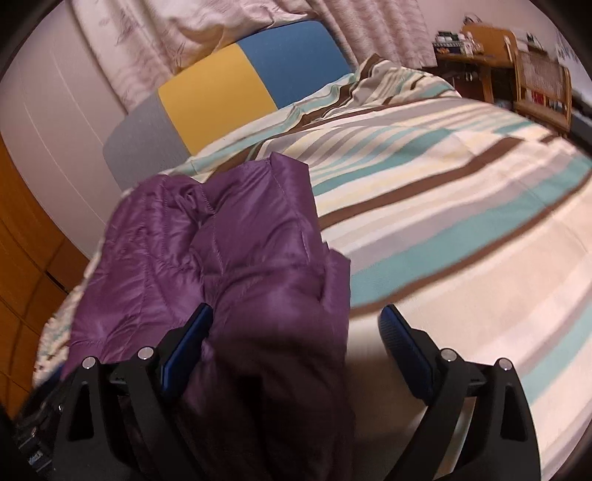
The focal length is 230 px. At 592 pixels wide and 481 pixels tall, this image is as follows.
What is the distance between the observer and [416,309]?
11.4cm

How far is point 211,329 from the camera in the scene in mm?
101

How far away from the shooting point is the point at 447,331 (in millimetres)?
97

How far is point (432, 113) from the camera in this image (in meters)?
0.248

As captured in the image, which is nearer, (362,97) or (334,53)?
(362,97)

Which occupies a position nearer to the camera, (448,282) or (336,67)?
(448,282)

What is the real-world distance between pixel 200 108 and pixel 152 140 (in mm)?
238

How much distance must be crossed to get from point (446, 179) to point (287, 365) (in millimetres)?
193

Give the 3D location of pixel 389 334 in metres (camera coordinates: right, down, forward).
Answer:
(0.045, 0.042, 0.098)

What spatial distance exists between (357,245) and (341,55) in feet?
3.248

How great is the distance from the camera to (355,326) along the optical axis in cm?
12.4

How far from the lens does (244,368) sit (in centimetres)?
7.9

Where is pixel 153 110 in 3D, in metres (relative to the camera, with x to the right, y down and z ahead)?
(-0.574, -0.551, 0.665)

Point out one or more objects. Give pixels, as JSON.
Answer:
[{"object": "wooden desk", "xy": [477, 62]}, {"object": "orange wardrobe", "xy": [22, 259]}]

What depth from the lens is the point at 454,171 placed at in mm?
167

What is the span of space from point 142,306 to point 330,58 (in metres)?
1.037

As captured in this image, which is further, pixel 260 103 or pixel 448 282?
pixel 260 103

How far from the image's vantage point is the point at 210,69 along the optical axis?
2.105 ft
